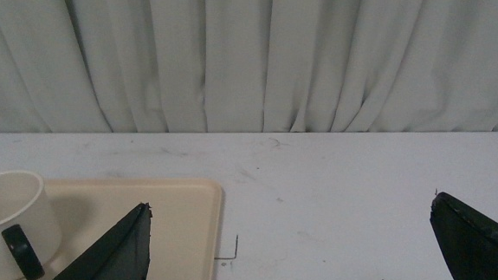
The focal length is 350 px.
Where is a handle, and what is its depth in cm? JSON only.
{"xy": [18, 244], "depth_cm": 32.0}
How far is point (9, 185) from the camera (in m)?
0.406
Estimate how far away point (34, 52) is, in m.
0.531
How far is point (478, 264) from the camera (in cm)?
7.9
